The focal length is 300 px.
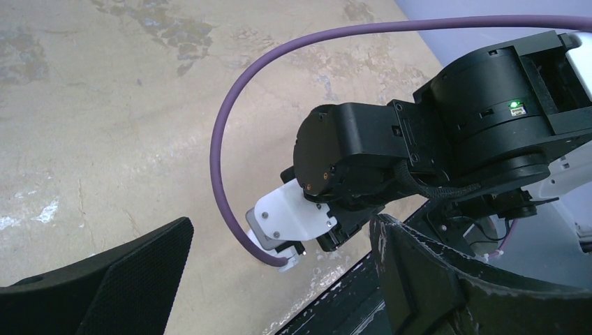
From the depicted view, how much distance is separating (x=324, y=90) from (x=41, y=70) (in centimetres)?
39.6

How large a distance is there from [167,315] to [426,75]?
696 mm

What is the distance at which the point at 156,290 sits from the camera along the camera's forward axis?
0.110 meters

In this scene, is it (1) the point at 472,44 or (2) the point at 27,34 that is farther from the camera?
(1) the point at 472,44

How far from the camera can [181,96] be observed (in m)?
0.418

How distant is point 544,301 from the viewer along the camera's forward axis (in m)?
0.049

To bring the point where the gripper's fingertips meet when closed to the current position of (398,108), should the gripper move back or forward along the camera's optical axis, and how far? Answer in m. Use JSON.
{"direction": "forward", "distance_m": 0.048}

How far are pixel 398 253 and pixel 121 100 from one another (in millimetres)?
399

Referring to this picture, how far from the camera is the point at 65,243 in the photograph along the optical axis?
0.309 metres

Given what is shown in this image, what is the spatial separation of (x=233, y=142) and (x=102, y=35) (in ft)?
0.747

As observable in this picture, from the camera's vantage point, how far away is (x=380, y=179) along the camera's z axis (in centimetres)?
20.5

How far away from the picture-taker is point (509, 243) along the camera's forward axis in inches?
22.33

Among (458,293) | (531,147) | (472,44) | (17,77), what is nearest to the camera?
(458,293)

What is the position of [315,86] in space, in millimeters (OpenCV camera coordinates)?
(27, -147, 525)

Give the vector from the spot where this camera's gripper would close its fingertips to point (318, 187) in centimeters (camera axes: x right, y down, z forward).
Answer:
(2.0, -1.3, 5.2)

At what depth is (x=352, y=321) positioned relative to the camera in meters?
0.396

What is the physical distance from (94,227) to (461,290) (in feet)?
1.197

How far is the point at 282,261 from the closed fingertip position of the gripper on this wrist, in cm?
10.2

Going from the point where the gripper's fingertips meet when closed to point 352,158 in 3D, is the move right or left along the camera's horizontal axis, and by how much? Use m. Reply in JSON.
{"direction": "right", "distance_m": 0.039}

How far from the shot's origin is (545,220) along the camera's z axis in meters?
0.639

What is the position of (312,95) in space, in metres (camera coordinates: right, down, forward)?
(0.020, -0.128, 0.513)

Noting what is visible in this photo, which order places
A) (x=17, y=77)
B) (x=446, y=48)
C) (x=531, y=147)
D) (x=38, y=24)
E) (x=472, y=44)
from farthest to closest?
(x=446, y=48) → (x=472, y=44) → (x=38, y=24) → (x=17, y=77) → (x=531, y=147)

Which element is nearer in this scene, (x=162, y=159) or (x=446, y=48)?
(x=162, y=159)

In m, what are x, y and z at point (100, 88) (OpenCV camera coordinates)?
(-0.254, -0.103, 0.378)

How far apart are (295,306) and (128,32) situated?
0.441 metres

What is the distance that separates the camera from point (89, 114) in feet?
1.190
